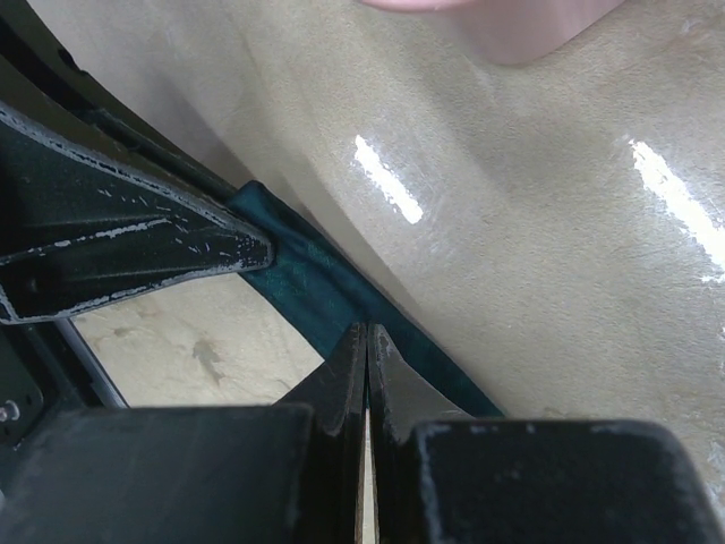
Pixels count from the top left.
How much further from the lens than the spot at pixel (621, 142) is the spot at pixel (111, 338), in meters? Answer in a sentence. The difference in camera distance, the spot at pixel (111, 338) minus the spot at pixel (621, 142), is 0.112 meters.
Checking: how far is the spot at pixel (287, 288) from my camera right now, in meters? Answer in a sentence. The z-distance from the camera to the spot at pixel (287, 288) is 0.170 meters.
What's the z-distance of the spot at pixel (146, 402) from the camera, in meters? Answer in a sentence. The z-distance from the camera to the spot at pixel (146, 402) is 0.239 meters.
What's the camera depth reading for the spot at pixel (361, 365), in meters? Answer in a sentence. The spot at pixel (361, 365) has a depth from the camera of 0.105 meters.
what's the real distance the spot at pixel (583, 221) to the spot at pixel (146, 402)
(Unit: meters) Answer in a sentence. Between the spot at pixel (583, 221) and the spot at pixel (146, 402), the distance is 0.230 meters.
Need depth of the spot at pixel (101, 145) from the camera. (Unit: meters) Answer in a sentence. The range from the camera to the spot at pixel (101, 145) is 0.120 meters.
